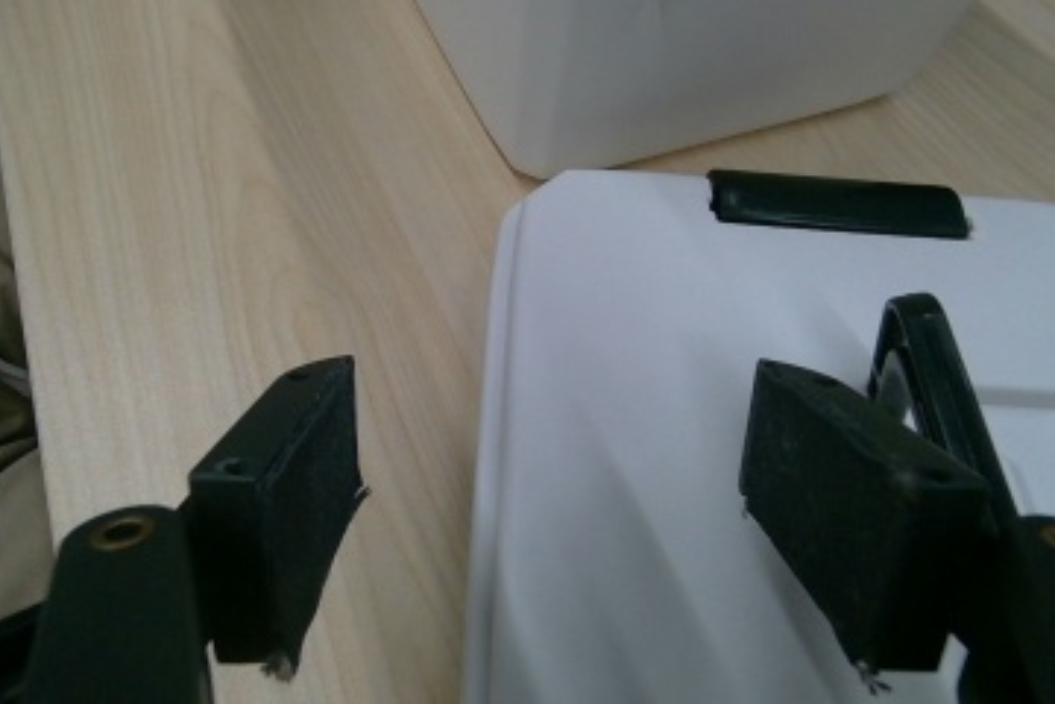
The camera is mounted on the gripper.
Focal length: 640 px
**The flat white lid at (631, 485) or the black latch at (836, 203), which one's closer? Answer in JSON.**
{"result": "flat white lid"}

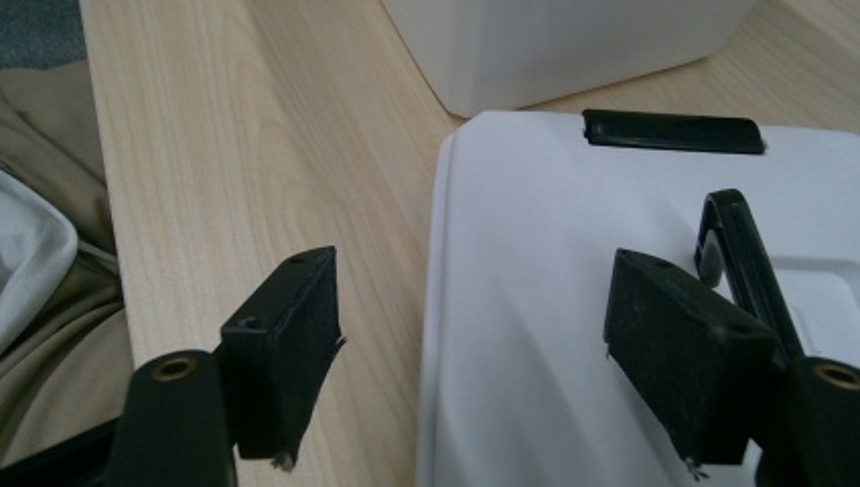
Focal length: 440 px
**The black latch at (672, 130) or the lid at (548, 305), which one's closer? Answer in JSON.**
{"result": "lid"}

